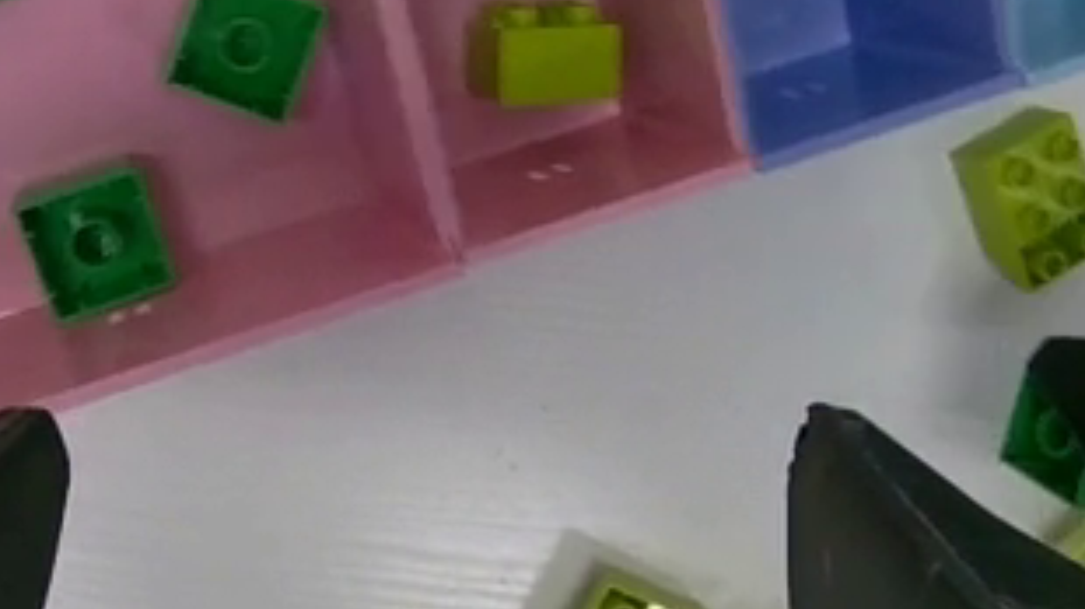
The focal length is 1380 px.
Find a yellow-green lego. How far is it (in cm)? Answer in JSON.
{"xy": [1023, 173], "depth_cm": 41.1}
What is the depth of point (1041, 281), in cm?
42.2
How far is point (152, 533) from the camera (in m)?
0.386
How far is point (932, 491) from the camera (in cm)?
11.7
